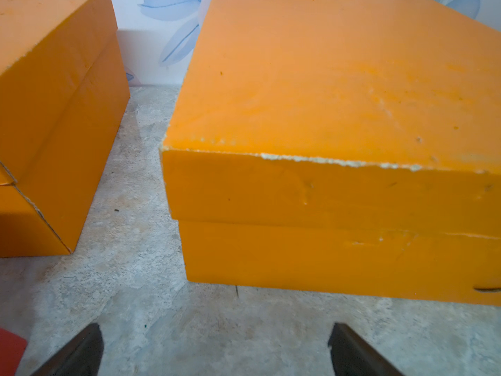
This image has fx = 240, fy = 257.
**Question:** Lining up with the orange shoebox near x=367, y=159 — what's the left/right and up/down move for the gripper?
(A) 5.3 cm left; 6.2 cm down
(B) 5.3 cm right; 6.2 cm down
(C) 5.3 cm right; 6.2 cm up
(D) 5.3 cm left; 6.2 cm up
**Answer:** C

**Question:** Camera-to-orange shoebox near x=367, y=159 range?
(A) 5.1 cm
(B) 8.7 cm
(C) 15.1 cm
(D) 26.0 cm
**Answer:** B

